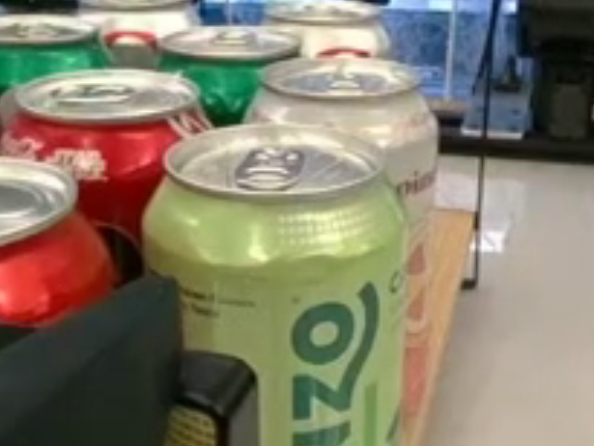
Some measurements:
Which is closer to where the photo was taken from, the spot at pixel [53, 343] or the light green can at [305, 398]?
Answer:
spot at pixel [53, 343]
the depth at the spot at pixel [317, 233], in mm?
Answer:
209
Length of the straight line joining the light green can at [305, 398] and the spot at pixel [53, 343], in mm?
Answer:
134
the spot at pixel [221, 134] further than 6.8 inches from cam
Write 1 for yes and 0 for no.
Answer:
1
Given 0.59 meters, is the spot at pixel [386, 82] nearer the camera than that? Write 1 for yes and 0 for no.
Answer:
1
